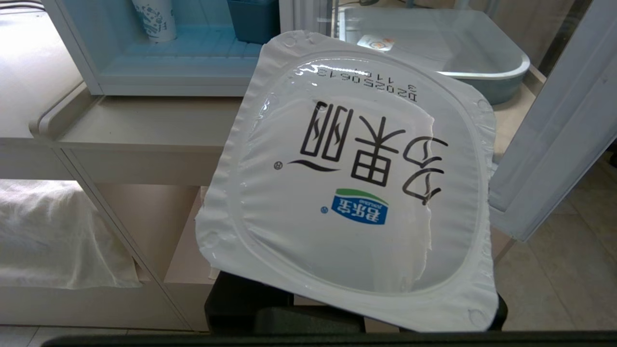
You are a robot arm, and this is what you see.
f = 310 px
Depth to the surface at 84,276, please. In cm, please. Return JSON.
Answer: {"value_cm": 83.2}
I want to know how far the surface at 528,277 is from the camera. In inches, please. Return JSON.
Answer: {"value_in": 50.4}
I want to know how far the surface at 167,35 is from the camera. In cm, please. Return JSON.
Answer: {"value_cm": 59.9}
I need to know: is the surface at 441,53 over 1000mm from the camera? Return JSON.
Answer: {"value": false}
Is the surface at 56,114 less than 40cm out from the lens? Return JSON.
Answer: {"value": false}
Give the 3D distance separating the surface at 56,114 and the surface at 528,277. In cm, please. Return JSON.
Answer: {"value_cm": 161.5}
